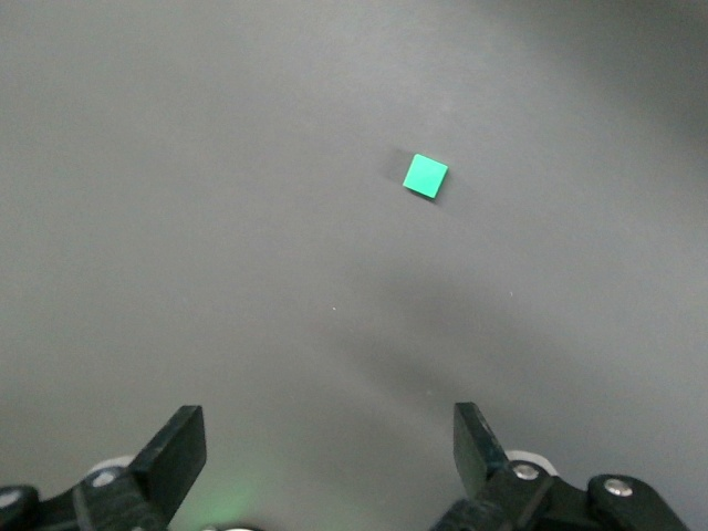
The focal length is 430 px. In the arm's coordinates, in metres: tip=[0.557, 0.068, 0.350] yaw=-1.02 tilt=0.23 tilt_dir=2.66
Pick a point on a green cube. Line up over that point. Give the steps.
Green cube: pixel (426, 172)
Where the gripper would land: (409, 261)
Offset right in the picture ≈ 0.019 m
Offset up in the picture ≈ 0.102 m
Picture right, in the arm's axes = (cos(yaw), sin(yaw)) = (cos(-1.02), sin(-1.02)) = (0.523, -0.852)
Picture up, in the arm's axes = (-sin(yaw), cos(yaw)) = (0.852, 0.523)
Move = offset right × picture right + offset up × picture up = 0.019 × (0.523, -0.852) + 0.102 × (0.852, 0.523) = (0.097, 0.037) m
New position = tip + move = (0.557, 0.068) + (0.097, 0.037) = (0.654, 0.105) m
Distance to move = √(0.097² + 0.037²) = 0.104 m
Lined up to begin with (within 0.02 m)? 0.104 ≥ 0.02, so no
